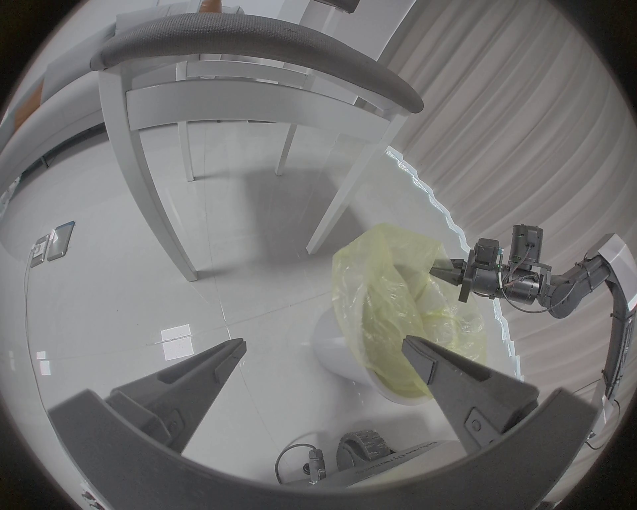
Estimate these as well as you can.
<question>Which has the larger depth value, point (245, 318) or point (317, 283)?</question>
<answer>point (317, 283)</answer>
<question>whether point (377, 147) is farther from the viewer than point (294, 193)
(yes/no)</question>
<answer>no</answer>
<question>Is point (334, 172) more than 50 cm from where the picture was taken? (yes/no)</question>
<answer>yes</answer>
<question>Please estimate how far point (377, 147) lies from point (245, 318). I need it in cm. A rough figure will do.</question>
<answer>43</answer>
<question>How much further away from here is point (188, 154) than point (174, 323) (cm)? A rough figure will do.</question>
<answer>10</answer>
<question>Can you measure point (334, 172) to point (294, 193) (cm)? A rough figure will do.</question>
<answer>31</answer>
